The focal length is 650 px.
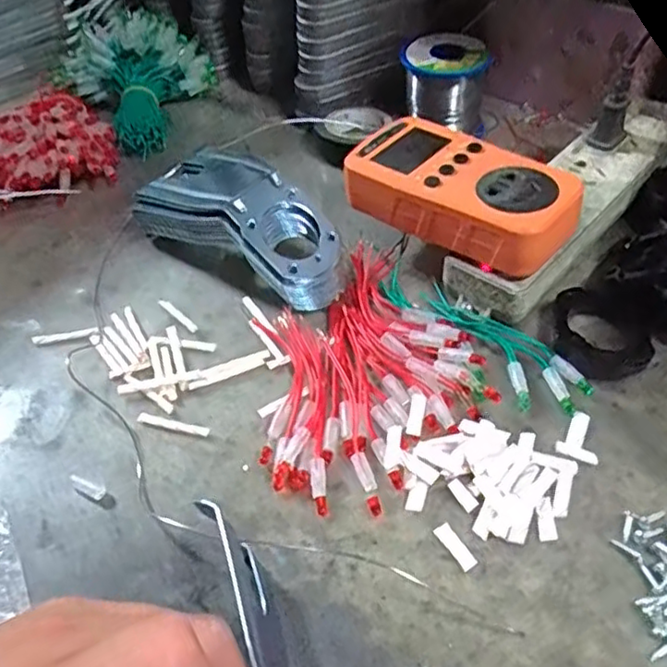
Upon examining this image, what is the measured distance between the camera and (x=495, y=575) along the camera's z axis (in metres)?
0.278

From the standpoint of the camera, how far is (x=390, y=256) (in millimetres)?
401

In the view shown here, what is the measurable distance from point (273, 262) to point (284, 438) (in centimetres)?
11.0

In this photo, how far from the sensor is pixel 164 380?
13.92 inches

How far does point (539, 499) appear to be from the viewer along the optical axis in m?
0.294

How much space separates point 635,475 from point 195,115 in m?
0.424

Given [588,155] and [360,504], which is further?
[588,155]

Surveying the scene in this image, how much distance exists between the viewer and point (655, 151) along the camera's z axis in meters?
0.411

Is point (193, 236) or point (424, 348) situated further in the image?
point (193, 236)

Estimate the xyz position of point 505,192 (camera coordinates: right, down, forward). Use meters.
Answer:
(0.090, -0.073, 0.338)

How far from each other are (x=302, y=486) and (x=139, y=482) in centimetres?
8.2

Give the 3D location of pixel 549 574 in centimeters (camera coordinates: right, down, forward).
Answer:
(9.2, 10.2, 27.6)

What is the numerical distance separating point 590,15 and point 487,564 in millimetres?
366

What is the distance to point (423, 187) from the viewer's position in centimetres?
35.0

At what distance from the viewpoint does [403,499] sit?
301mm

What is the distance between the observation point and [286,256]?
15.18 inches

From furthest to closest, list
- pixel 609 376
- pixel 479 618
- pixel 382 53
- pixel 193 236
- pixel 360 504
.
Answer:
pixel 382 53, pixel 193 236, pixel 609 376, pixel 360 504, pixel 479 618

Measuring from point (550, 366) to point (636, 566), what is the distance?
0.347 ft

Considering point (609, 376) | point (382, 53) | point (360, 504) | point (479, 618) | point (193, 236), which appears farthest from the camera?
point (382, 53)

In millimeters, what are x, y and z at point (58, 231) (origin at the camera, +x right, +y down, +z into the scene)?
(-194, -72, 458)

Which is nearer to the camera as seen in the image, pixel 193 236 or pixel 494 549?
pixel 494 549

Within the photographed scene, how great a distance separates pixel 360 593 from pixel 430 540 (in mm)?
39

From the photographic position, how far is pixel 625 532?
0.929ft
